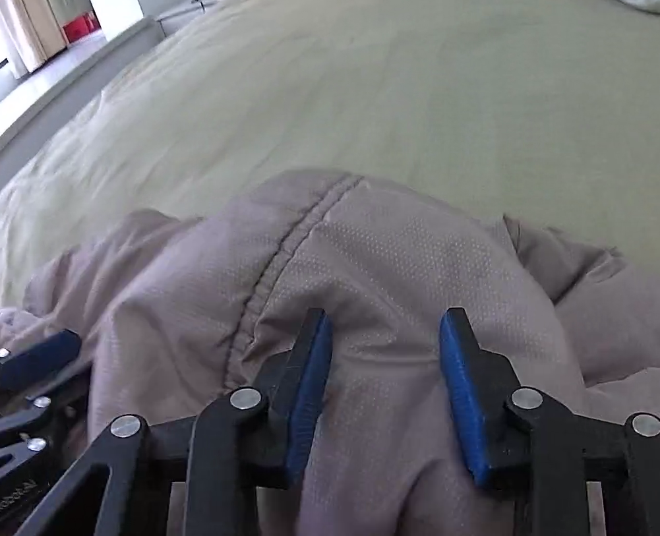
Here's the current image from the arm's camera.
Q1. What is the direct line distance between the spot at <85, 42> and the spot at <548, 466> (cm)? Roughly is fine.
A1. 231

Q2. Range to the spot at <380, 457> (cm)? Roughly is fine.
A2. 10

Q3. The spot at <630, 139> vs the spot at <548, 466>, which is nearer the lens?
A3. spot at <548, 466>

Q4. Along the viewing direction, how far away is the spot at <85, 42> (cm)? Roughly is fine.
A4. 158

